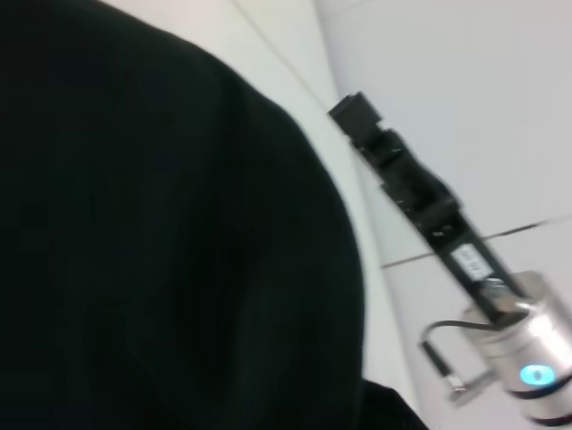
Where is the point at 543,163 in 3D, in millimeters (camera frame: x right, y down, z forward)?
(293, -59, 651)

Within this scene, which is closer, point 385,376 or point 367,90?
point 385,376

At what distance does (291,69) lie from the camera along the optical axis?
0.576 meters

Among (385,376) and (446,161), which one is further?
(446,161)

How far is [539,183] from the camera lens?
25.58 inches

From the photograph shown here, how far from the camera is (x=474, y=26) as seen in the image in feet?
2.281

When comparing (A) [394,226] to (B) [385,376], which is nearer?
(B) [385,376]

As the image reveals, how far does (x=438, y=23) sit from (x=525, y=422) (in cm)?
48.3

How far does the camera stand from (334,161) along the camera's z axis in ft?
2.132

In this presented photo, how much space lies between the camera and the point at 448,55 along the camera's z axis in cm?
70.2

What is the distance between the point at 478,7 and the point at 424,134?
165 millimetres

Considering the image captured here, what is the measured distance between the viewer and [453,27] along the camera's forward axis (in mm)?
704

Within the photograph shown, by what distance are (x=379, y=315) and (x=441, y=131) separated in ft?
0.788

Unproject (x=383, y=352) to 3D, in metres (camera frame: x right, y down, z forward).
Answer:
(0.105, 0.147, 0.604)

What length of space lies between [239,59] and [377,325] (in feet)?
1.088

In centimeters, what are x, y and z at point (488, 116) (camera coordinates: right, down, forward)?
(24.1, -11.7, 67.7)

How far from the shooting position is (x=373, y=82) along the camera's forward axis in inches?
28.95

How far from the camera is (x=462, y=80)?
69.3 centimetres

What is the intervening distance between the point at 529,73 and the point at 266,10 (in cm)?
32.9

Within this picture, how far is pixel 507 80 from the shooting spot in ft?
2.212

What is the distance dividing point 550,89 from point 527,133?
5.5 centimetres
